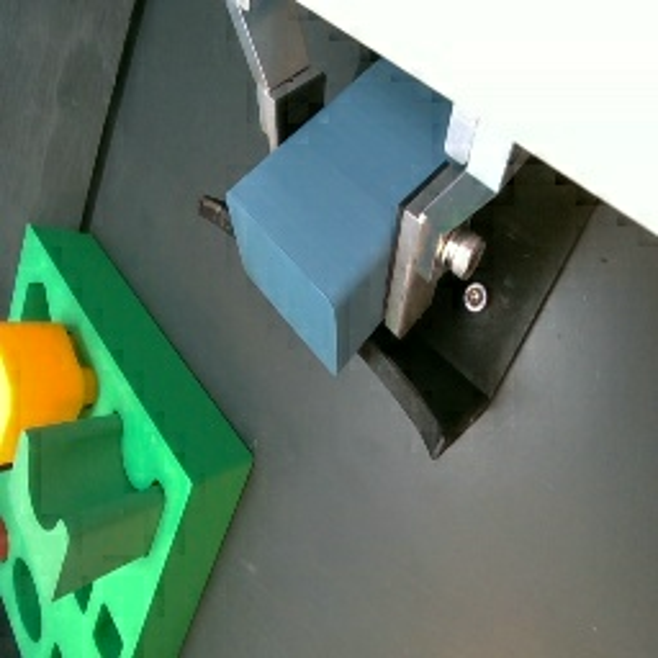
If I'm looking through this camera, how far away is pixel (625,237)? Reply in plain English.

That's 15.1 centimeters.

Which has more distance from the camera: pixel (438,569) or pixel (155,255)? Reply in plain English.

Pixel (155,255) lies farther out.

I need to know: is pixel (399,381) over 7 centimeters from the camera? Answer yes or no.

yes

